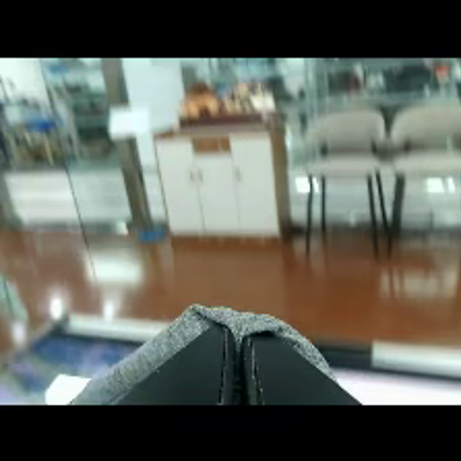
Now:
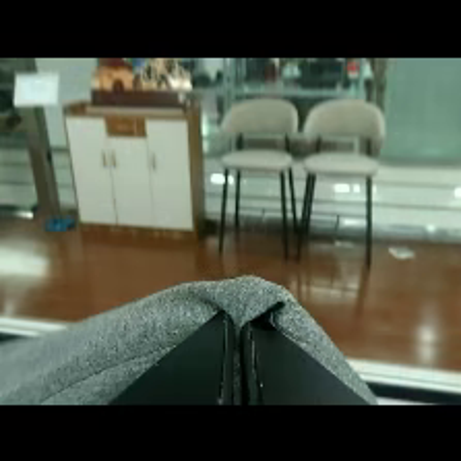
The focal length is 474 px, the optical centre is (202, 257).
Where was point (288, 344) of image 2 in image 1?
on the gripper
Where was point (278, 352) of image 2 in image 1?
on the gripper
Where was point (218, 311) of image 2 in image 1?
moved
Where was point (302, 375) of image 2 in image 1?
on the gripper
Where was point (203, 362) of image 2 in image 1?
on the gripper
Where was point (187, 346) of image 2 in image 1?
on the gripper
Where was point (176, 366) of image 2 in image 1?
on the gripper
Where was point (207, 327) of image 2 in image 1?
on the gripper
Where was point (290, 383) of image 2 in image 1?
on the gripper
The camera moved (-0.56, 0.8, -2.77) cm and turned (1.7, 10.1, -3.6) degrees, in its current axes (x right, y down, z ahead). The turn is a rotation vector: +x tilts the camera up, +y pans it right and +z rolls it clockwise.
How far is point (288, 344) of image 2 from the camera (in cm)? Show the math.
In image 1: it moves with the camera, so can't triangulate
Depth ≈ 13.7 cm
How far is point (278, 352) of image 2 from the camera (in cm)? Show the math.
In image 1: it moves with the camera, so can't triangulate
Depth ≈ 13.1 cm
